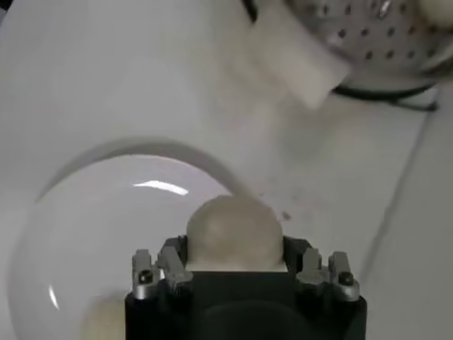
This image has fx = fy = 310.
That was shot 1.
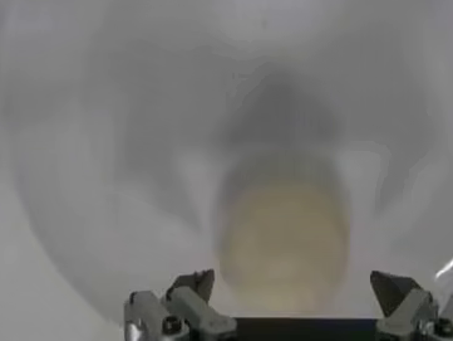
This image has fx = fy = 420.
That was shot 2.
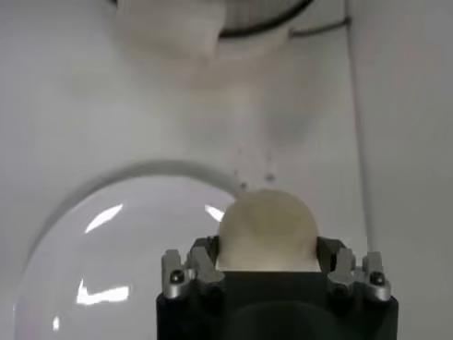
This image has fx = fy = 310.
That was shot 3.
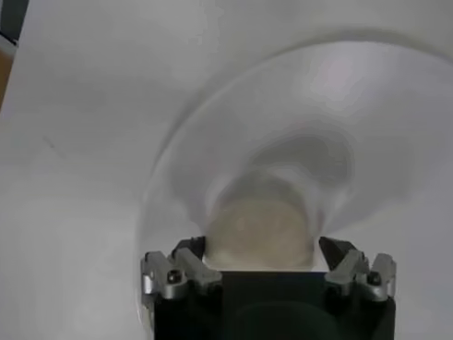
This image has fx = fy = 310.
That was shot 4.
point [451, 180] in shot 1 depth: 16.5 inches
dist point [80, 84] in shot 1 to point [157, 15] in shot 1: 5.4 inches
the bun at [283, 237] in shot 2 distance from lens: 10.0 inches
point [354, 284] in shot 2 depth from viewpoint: 10.4 inches
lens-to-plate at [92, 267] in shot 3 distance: 14.5 inches
